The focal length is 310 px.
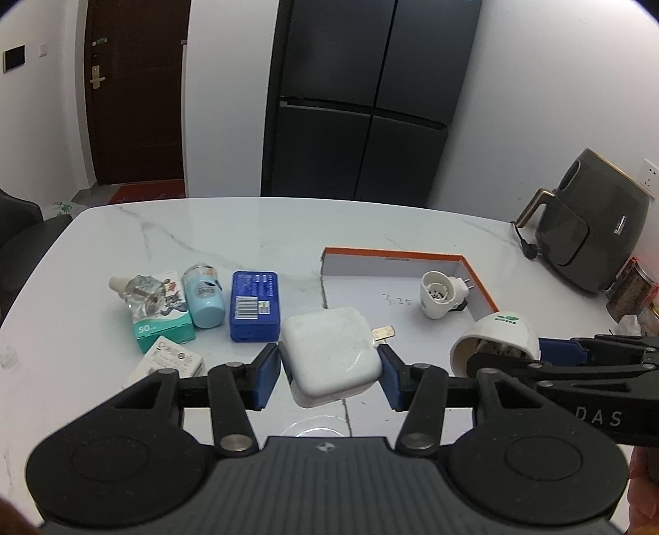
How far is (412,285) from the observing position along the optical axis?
46.2 centimetres

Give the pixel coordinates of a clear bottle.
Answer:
[142,292]

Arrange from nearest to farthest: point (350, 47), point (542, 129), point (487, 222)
point (487, 222) < point (542, 129) < point (350, 47)

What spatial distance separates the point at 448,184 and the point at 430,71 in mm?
585

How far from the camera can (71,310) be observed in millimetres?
316

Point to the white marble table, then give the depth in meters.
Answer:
[246,230], 0.508 meters

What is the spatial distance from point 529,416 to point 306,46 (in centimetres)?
132.1

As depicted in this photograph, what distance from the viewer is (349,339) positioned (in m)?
0.133

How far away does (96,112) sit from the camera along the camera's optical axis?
150.7 cm

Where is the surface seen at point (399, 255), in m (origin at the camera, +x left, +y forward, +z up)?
(-0.104, 0.444, 0.039)

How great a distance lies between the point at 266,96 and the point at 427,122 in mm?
750

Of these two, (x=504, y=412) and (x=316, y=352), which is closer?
(x=504, y=412)

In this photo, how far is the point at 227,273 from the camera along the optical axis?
16.66 inches

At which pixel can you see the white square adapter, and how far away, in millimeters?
(329, 353), 127 millimeters

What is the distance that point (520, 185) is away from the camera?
38.11 inches

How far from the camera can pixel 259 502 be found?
0.042 meters

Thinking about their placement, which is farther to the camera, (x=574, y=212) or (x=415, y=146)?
(x=415, y=146)

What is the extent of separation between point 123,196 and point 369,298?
2.185m

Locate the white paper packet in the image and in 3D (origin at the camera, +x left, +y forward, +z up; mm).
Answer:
(171, 360), at (160, 277, -80)

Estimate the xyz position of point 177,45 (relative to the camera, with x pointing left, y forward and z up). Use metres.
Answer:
(0.975, 1.366, 1.524)

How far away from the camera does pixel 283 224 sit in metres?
0.537
